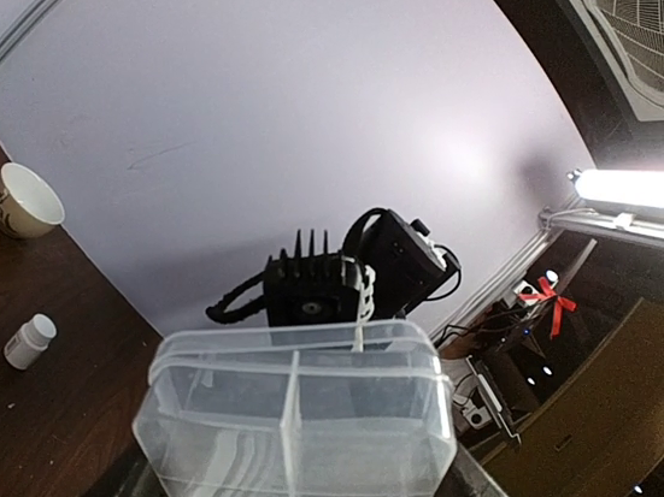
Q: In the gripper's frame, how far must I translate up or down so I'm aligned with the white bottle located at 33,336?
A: down: 12.9 cm
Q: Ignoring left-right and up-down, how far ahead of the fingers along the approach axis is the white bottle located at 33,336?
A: roughly 19.7 cm
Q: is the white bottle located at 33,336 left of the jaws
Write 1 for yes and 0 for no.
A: 1
